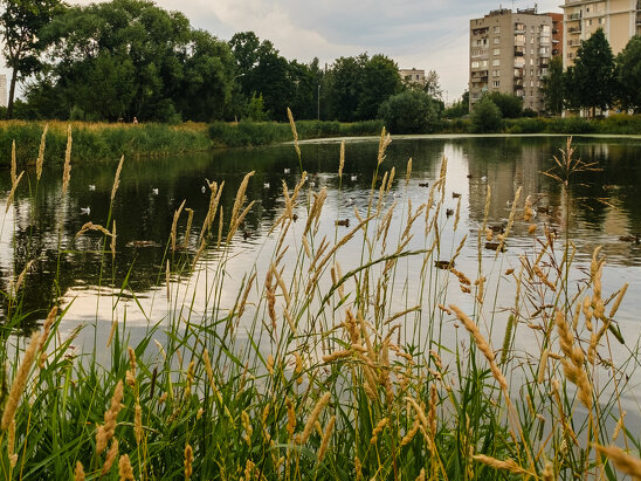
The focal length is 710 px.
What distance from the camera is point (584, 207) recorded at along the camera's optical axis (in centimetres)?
1608

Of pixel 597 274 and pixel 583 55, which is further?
pixel 583 55

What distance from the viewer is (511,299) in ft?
26.1

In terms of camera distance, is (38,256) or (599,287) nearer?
(599,287)

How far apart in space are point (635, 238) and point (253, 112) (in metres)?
50.3

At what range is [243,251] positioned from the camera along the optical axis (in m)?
10.3

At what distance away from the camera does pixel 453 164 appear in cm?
3045

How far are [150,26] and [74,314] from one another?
4479 centimetres

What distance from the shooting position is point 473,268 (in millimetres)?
8509

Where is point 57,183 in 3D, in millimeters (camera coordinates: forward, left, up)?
(20463, 7981, 1727)

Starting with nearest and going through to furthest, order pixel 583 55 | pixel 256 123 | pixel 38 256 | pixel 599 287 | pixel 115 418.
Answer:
pixel 115 418 < pixel 599 287 < pixel 38 256 < pixel 256 123 < pixel 583 55

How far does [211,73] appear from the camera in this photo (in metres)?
50.4

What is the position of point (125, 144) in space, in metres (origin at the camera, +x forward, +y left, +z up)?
(30.87, 8.82, 4.33)

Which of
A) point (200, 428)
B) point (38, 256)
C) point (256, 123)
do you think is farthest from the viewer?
point (256, 123)

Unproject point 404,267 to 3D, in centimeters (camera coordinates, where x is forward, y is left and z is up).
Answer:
(862, -91, -30)

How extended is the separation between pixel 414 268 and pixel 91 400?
262 inches

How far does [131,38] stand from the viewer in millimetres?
45364

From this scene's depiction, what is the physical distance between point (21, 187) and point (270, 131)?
36.8 metres

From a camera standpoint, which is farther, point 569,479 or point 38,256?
point 38,256

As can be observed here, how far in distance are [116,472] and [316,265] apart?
1112mm

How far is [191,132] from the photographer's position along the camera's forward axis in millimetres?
42890

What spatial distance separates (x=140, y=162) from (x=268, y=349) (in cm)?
2713

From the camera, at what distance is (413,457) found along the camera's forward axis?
279cm
